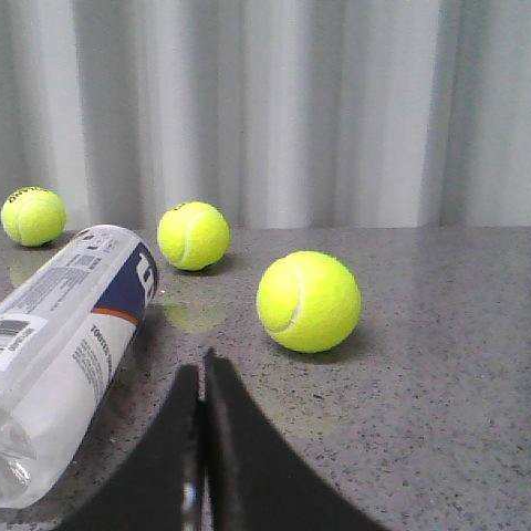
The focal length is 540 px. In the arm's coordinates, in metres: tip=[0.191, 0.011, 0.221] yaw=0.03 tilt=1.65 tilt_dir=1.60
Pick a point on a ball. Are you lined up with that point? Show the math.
Ball: pixel (308, 302)
Going straight down, the gripper lands: below the picture
Offset right in the picture ≈ 0.062 m
Offset up in the picture ≈ 0.208 m
Picture right, in the arm's axes = (cos(yaw), sin(yaw)) = (cos(0.03), sin(0.03)) = (1.000, 0.030)
Picture up, in the arm's axes = (-sin(yaw), cos(yaw)) = (-0.030, 1.000)
Move = offset right * picture right + offset up * picture up = 0.062 * (1.000, 0.030) + 0.208 * (-0.030, 1.000) = (0.056, 0.210) m
Goal = tip + move = (0.191, 0.011) + (0.056, 0.210) = (0.247, 0.221) m
Distance to move = sqrt(0.056^2 + 0.210^2) = 0.217 m
Lined up (within 0.02 m)? 0.217 >= 0.02, so no
